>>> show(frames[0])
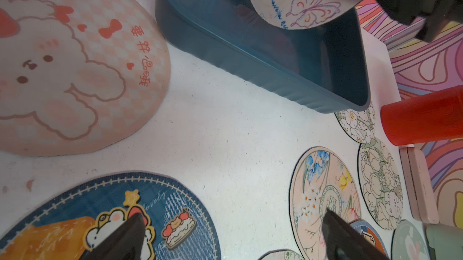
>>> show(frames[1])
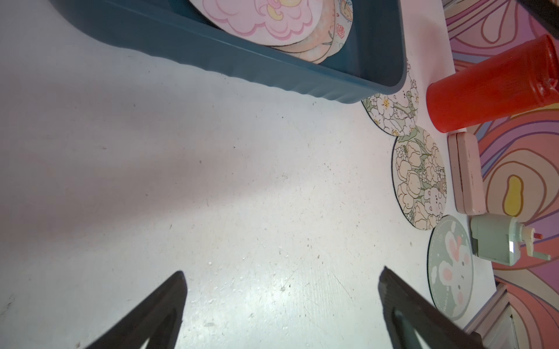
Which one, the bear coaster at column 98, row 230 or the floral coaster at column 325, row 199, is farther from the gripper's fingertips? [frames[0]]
the floral coaster
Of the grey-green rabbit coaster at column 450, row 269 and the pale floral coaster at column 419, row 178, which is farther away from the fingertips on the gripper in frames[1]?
the grey-green rabbit coaster
